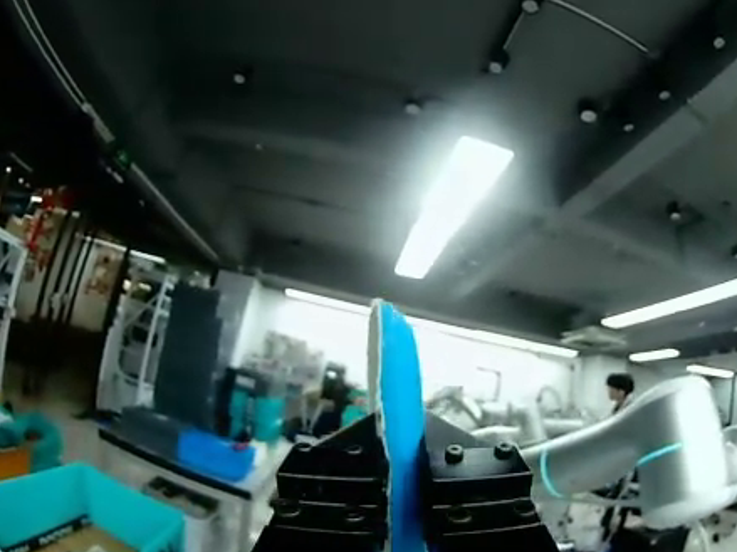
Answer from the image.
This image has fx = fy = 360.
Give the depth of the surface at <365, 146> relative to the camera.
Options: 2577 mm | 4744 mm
2577 mm
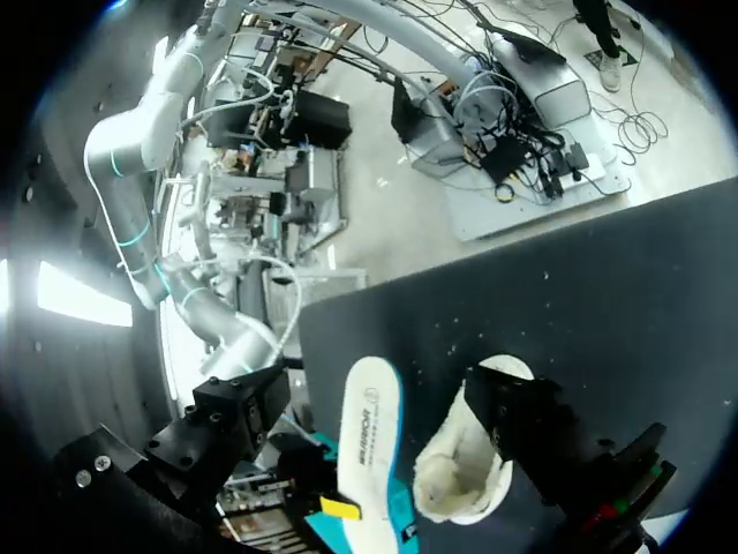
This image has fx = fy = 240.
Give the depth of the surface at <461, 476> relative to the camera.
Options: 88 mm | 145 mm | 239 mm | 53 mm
239 mm
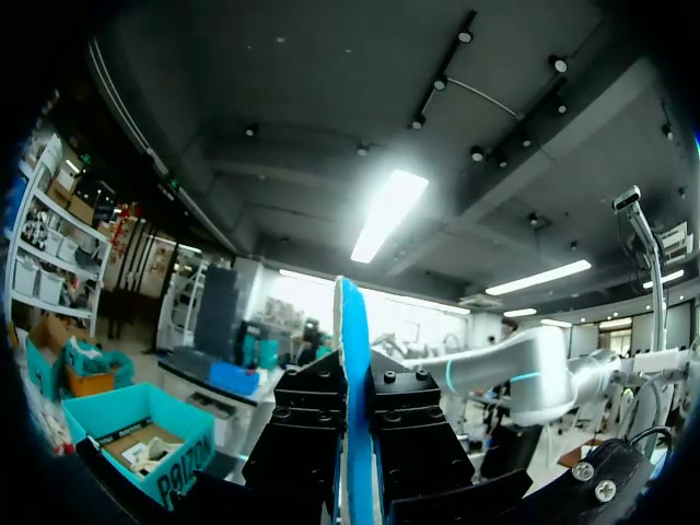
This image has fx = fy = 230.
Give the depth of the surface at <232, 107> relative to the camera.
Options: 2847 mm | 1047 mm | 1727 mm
1727 mm
